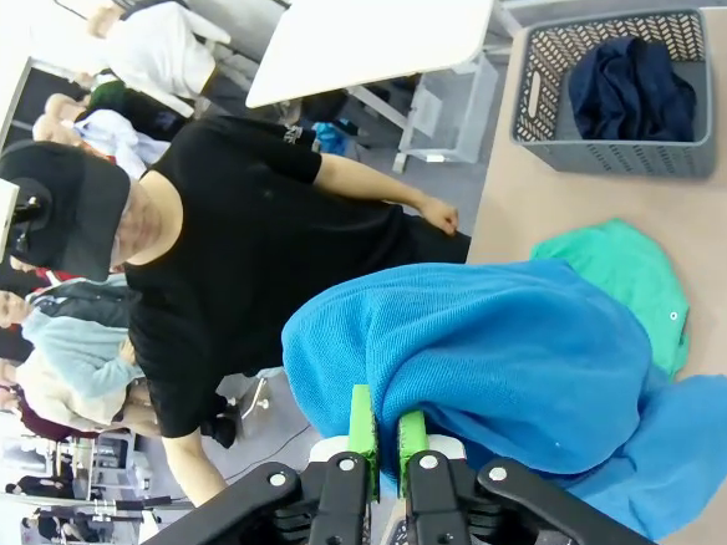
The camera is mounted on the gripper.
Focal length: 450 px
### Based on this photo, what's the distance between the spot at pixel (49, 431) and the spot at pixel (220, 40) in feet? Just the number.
10.1

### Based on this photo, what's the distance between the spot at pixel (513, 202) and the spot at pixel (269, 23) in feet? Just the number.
9.4

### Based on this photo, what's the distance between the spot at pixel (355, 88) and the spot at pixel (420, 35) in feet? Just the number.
3.2

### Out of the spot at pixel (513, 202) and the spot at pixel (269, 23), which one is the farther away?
spot at pixel (269, 23)

